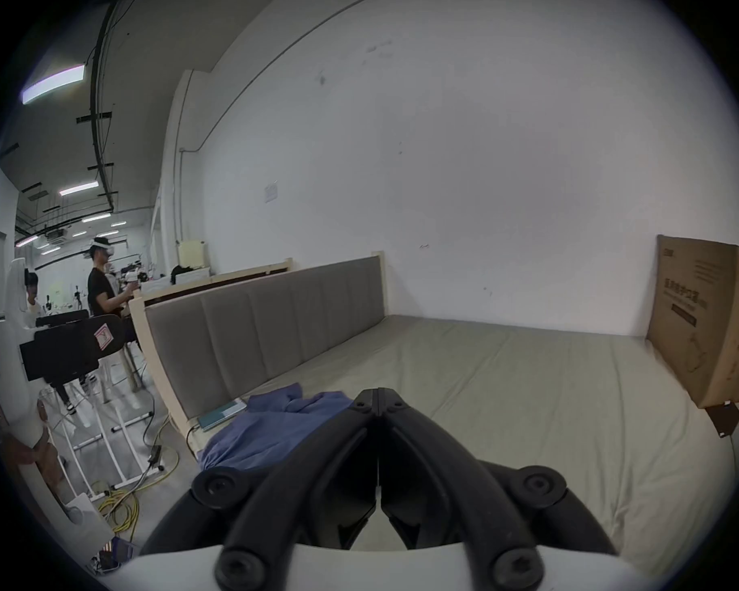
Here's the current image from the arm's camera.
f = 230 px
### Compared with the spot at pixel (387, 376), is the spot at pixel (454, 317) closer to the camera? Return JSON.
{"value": false}

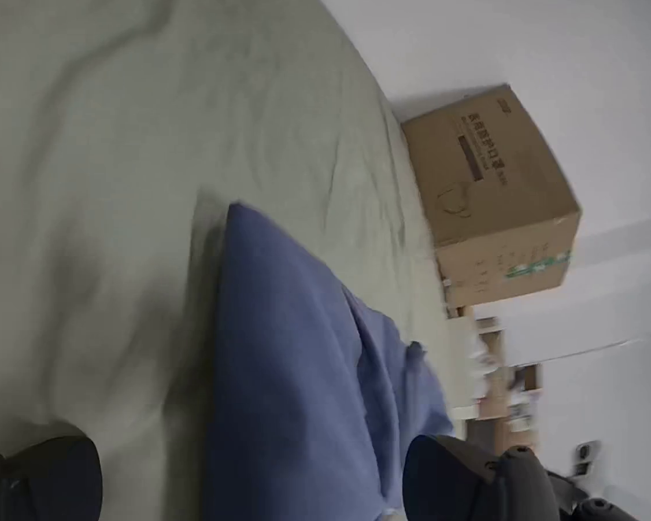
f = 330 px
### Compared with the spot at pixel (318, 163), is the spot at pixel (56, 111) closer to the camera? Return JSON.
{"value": true}

